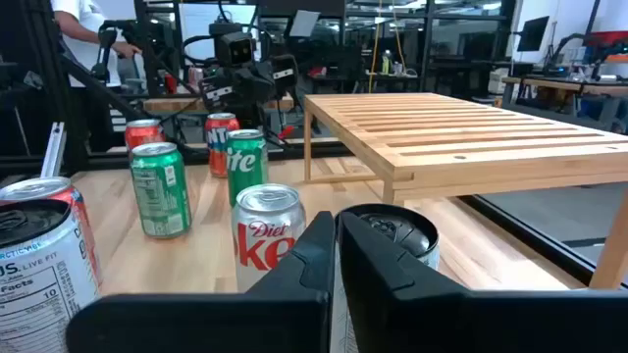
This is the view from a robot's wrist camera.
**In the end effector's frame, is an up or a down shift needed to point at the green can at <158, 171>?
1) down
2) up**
1) down

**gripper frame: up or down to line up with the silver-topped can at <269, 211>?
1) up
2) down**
2) down

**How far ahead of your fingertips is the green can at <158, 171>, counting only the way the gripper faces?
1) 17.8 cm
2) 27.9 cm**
2) 27.9 cm

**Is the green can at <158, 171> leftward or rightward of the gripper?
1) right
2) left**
2) left

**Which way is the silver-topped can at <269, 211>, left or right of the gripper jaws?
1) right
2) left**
2) left

